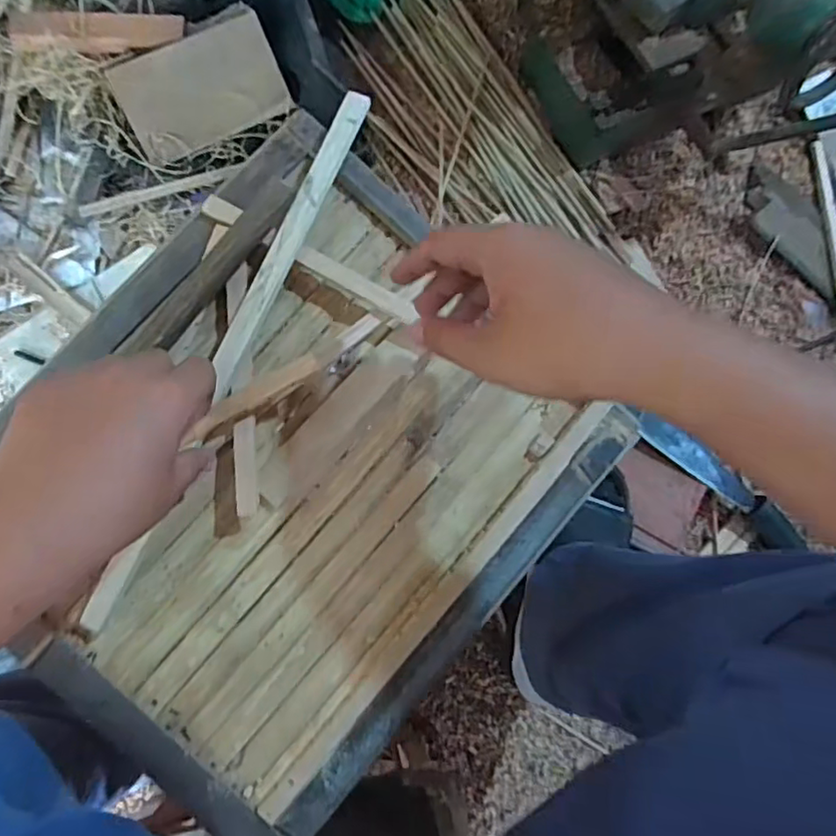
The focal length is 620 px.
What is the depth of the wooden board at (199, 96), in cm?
78.5
